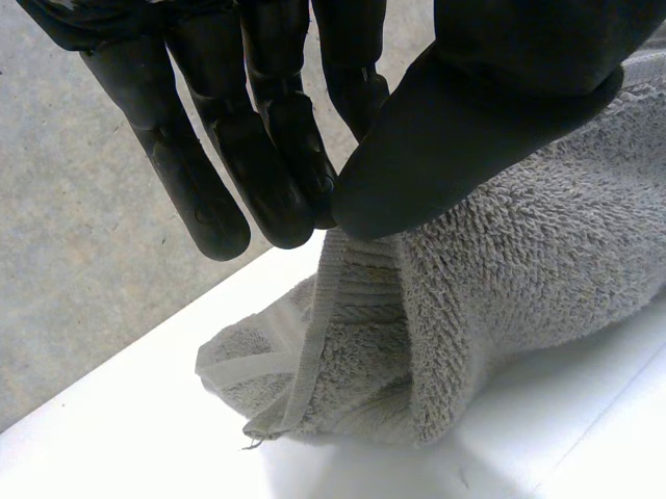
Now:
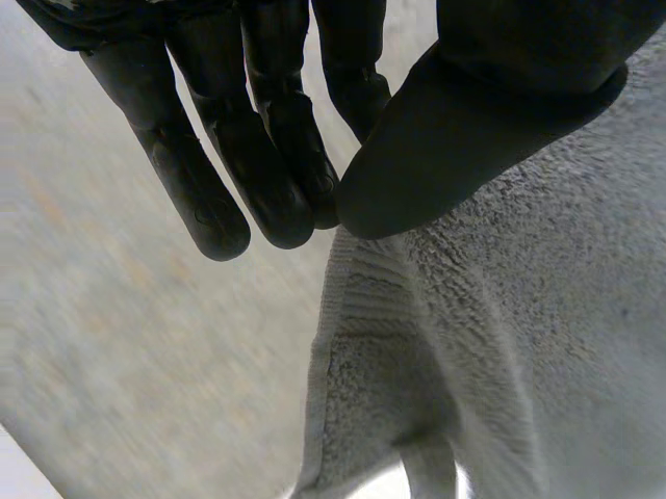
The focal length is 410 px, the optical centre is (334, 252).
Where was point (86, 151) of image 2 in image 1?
out of view
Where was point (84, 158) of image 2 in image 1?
out of view
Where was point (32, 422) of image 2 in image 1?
out of view
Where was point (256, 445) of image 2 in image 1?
[95, 284]
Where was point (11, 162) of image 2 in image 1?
out of view
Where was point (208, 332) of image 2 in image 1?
[24, 137]
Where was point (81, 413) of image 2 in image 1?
out of view
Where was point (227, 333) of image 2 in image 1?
[52, 142]
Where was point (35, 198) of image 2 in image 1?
out of view
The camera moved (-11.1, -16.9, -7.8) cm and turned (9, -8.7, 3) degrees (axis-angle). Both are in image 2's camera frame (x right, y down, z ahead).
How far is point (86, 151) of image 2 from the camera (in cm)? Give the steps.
Match in image 1: out of view, so can't triangulate
Depth by eye: about 60.8 cm
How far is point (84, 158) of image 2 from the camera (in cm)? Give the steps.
Match in image 1: out of view, so can't triangulate
Depth by eye: about 60.7 cm
